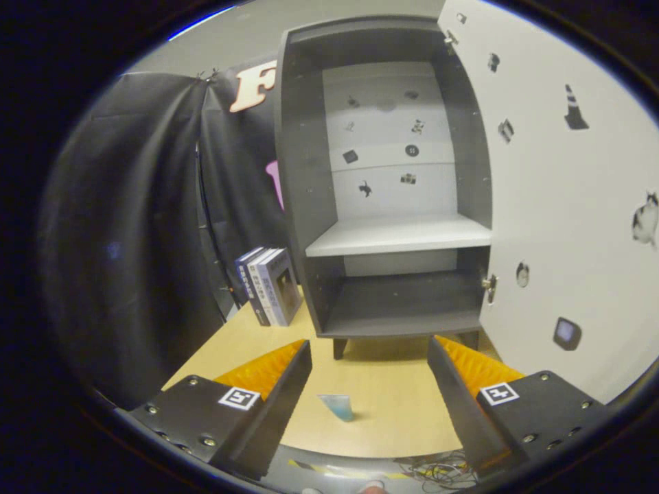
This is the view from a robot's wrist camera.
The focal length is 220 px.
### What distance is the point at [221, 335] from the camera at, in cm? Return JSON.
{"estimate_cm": 65.6}

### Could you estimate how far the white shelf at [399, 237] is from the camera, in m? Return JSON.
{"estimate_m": 0.377}

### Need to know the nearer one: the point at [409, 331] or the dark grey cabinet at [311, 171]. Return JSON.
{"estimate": "point at [409, 331]"}

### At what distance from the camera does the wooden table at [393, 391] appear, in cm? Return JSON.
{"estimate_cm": 34.7}

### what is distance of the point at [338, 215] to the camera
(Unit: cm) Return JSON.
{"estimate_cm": 60.3}

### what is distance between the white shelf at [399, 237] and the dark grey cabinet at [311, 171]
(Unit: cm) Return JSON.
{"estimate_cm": 23.6}

